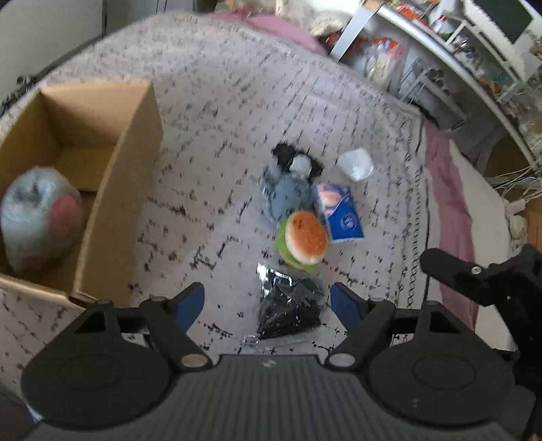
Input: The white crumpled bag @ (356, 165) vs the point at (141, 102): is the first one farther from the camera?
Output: Yep
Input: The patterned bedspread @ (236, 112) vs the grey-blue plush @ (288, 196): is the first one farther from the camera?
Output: Yep
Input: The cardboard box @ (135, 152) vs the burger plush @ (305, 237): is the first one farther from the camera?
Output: Nope
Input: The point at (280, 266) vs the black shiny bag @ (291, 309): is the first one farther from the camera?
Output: Yep
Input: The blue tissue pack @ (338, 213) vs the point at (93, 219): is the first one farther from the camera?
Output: Yep
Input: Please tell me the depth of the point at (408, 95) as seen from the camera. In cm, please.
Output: The camera is separated from the point at (408, 95) by 92.6 centimetres.
